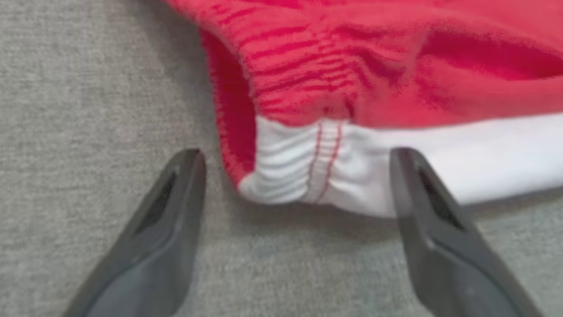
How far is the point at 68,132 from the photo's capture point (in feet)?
0.372

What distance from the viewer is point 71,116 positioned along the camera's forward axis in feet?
0.378

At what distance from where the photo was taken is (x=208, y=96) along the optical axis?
0.126 metres

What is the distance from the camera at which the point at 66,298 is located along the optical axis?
9.9cm

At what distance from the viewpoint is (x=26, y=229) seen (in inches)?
4.04

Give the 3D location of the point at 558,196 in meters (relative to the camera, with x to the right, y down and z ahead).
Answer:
(0.079, 0.011, 0.138)

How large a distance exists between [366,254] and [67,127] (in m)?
0.074

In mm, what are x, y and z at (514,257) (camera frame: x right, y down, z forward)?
(60, 25, 126)

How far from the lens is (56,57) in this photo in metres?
0.122

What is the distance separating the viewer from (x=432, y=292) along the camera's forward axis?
8.1 centimetres

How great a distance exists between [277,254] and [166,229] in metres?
0.035

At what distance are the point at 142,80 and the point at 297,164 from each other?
4.6 cm

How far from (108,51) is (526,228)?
118mm

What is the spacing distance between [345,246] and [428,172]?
0.032 m

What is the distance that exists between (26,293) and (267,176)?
0.051 m

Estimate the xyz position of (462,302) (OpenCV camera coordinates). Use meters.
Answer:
(0.026, 0.021, 0.072)

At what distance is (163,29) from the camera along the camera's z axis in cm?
13.3

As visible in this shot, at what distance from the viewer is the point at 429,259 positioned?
0.263 feet
